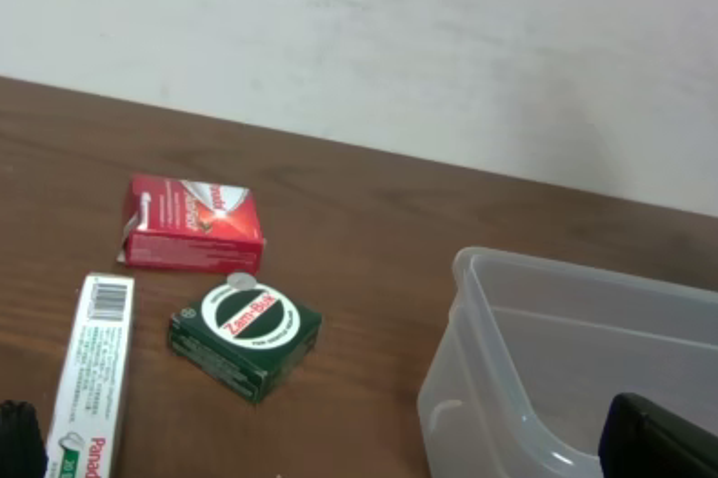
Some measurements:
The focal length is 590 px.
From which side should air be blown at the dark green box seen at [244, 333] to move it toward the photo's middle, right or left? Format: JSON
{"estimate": "left"}
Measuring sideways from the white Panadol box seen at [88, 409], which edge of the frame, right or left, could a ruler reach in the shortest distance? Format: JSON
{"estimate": "left"}
